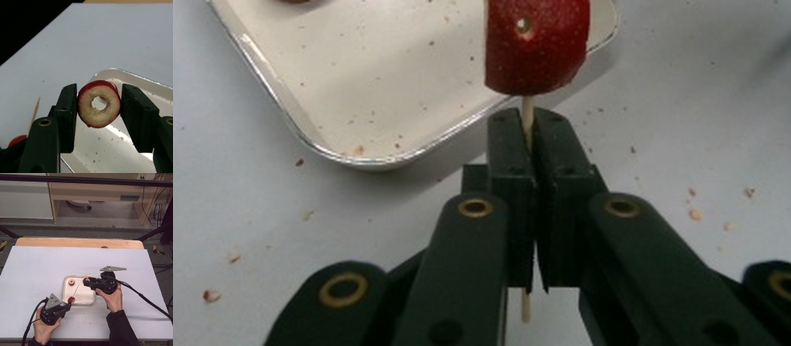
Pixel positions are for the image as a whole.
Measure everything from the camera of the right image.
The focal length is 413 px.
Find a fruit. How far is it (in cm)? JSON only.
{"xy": [536, 23], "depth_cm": 7.9}
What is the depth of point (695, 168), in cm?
16.5
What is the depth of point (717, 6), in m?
0.235
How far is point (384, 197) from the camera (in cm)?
13.9
